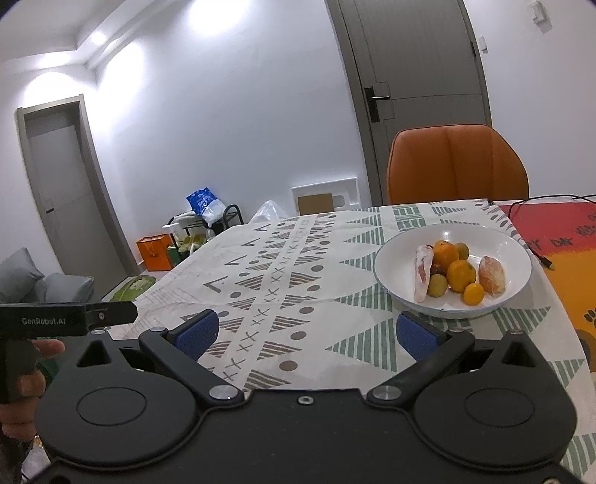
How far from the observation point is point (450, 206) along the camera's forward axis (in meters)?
0.55

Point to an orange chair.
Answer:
(456,164)

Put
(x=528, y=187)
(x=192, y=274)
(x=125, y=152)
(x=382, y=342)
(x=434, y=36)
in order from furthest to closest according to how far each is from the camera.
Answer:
1. (x=125, y=152)
2. (x=434, y=36)
3. (x=528, y=187)
4. (x=192, y=274)
5. (x=382, y=342)

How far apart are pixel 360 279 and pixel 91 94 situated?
10.260ft

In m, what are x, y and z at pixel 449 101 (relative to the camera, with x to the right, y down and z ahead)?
(0.891, -0.896, 1.392)

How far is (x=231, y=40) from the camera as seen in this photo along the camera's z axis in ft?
5.02

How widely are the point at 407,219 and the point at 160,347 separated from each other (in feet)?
1.69

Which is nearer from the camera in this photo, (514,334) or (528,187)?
(514,334)

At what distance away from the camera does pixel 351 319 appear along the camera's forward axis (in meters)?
0.31

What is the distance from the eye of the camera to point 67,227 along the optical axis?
185.8 cm

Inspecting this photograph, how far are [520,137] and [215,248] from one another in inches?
58.51

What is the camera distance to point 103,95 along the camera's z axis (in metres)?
1.93

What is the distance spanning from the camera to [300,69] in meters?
1.55

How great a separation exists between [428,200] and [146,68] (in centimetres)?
242.6

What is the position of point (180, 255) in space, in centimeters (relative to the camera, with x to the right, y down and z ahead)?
(-106.6, 8.4, 220.1)

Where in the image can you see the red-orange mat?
[558,238]

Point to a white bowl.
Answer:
(402,261)

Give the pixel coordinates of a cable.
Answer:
(512,205)

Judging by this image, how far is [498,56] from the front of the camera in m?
0.95

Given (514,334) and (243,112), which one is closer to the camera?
(514,334)

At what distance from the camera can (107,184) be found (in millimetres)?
2210
